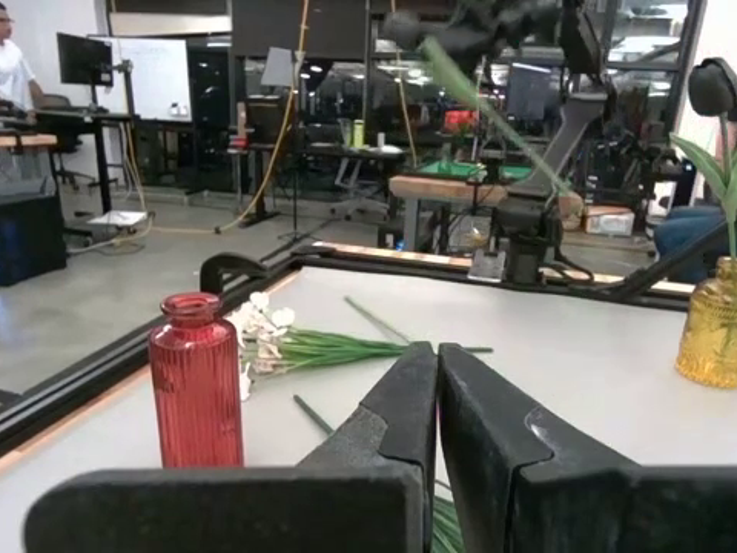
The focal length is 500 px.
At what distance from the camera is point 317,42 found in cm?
498.4

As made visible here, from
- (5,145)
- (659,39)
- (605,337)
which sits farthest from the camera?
(659,39)

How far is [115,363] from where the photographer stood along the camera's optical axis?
47.1 cm

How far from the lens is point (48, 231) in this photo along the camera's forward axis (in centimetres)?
330.5

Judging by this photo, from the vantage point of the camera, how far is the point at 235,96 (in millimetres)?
5046

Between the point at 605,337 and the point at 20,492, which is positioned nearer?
the point at 20,492

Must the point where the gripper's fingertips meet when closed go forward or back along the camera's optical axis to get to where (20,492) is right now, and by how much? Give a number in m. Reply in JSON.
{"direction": "forward", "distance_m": 0.223}

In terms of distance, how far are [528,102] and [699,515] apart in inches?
153.89

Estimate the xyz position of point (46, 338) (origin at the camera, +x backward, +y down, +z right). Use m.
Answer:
(-2.469, 0.304, -1.566)

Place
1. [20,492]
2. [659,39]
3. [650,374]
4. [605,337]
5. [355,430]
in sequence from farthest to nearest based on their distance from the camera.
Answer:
1. [659,39]
2. [605,337]
3. [650,374]
4. [20,492]
5. [355,430]

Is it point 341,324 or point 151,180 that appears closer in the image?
point 341,324

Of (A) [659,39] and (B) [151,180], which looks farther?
(B) [151,180]

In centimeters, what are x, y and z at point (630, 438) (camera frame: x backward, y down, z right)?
(-40.4, 13.6, 21.9)

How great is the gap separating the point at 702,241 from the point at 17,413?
78.7 centimetres

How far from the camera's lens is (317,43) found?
4.988 metres

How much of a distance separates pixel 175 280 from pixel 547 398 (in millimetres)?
3191

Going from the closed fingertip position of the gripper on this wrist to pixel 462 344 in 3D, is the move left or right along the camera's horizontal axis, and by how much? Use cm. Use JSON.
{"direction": "right", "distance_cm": 9.3}

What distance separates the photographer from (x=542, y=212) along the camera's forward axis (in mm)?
686

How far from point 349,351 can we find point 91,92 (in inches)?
169.44

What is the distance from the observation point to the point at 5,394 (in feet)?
6.572

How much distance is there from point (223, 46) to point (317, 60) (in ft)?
3.053

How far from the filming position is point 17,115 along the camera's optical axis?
353.3 cm

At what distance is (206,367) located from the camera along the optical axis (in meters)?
0.296

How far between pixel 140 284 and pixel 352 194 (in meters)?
2.338

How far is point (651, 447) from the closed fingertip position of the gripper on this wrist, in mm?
378

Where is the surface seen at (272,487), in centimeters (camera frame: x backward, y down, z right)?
(-3.6, 1.5, -0.7)

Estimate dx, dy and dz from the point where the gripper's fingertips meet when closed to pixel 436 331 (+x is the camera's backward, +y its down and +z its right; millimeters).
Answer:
(-490, 46, 68)
